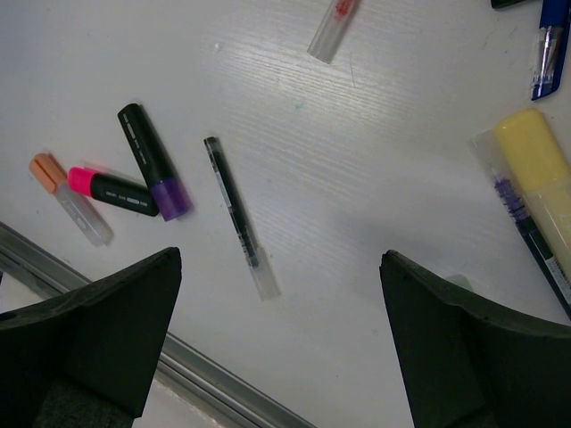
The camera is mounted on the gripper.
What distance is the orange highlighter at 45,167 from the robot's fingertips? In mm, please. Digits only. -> 336
